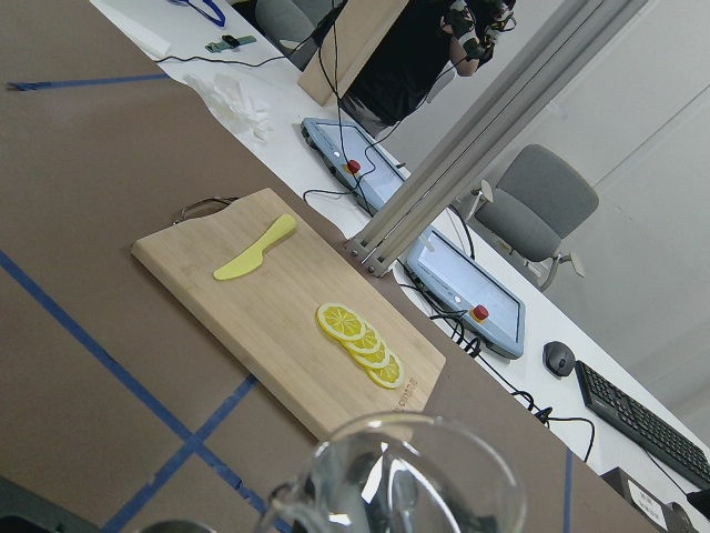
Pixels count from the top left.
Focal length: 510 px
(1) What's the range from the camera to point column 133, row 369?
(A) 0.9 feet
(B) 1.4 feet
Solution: B
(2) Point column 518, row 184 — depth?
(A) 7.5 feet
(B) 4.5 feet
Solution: A
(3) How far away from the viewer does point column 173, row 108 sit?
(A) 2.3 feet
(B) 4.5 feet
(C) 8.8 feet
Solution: A
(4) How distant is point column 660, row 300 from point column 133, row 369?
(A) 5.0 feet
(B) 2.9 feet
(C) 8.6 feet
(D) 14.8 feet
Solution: C
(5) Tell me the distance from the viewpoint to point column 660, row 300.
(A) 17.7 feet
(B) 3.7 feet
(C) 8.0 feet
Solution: C
